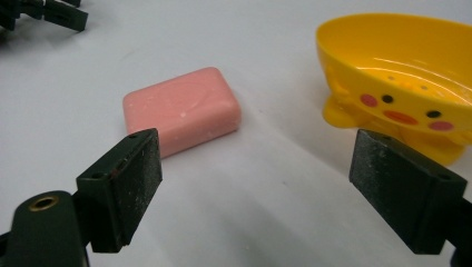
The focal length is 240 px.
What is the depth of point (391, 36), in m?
0.16
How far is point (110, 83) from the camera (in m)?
0.23
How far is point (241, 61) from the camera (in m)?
0.23
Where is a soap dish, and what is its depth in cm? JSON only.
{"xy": [402, 72], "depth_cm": 16.6}
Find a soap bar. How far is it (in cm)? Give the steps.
Pixel: (184, 109)
Edges: (127, 132), (233, 96)
Apparent size = sqrt((233 - 127)^2 + (132 - 96)^2) = 112 px
Physical size ≈ 7.5 cm
Distance from the camera = focal length * physical size / apparent size = 240 * 7.5 / 112 = 16.1 cm
